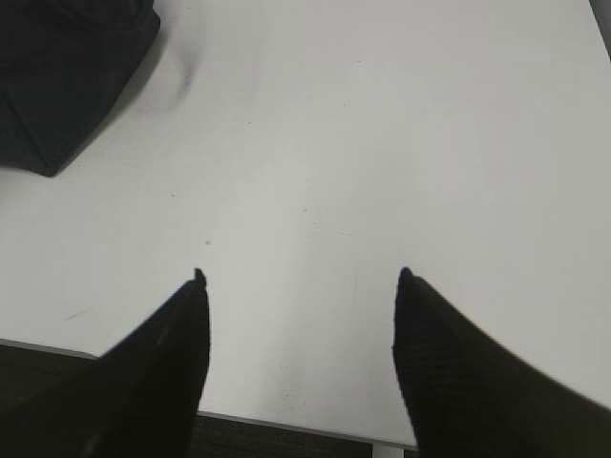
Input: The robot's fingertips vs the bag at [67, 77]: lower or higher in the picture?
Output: lower
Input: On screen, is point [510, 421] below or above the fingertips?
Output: below
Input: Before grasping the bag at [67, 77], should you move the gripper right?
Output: no
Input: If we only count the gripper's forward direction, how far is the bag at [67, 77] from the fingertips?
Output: about 30.6 cm
